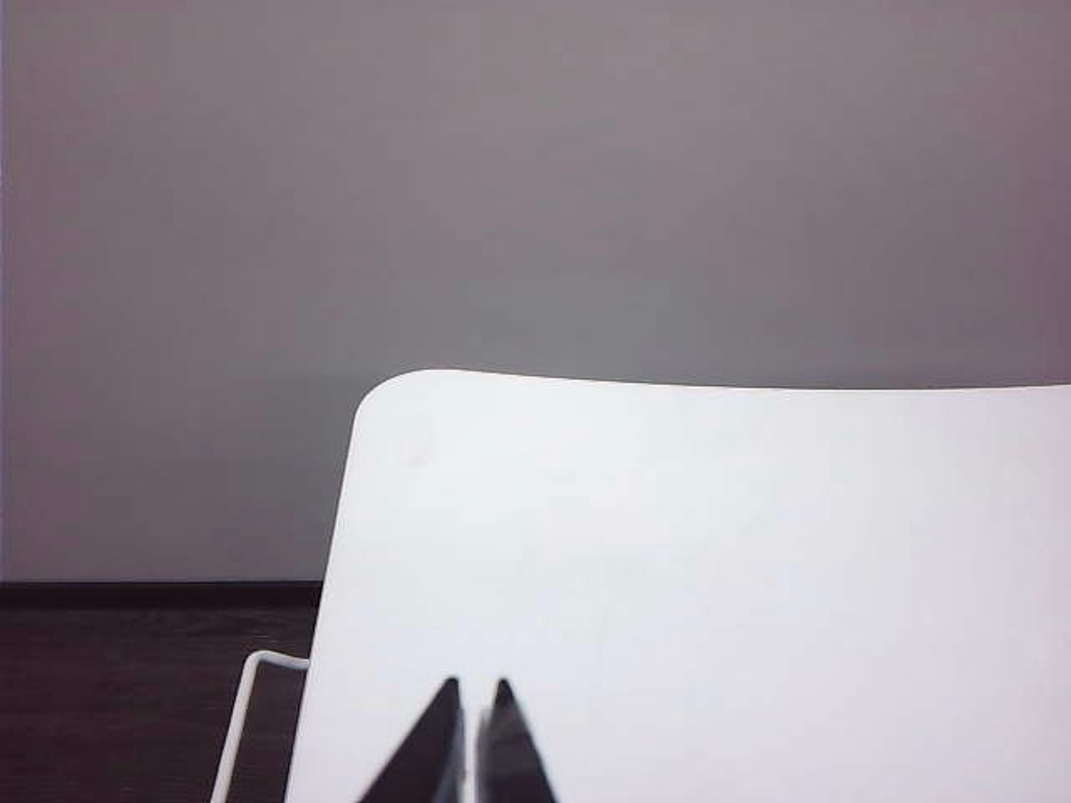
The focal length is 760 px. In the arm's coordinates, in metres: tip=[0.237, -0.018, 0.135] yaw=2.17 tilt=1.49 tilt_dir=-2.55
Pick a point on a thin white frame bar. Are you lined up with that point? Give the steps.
Thin white frame bar: pixel (238, 720)
Going straight down, the gripper lands: below the picture
Offset right in the picture: about -0.123 m
Offset up in the picture: about 0.140 m
Picture right, in the arm's axes = (cos(yaw), sin(yaw)) = (cos(2.17), sin(2.17)) = (-0.564, 0.826)
Picture up, in the arm's axes = (-sin(yaw), cos(yaw)) = (-0.826, -0.564)
Move = offset right * picture right + offset up * picture up = -0.123 * (-0.564, 0.826) + 0.140 * (-0.826, -0.564) = (-0.046, -0.181) m
Goal = tip + move = (0.237, -0.018) + (-0.046, -0.181) = (0.191, -0.199) m
Length of the move = sqrt((-0.046)^2 + (-0.181)^2) = 0.187 m
Lined up (within 0.02 m)? 0.187 >= 0.02, so no
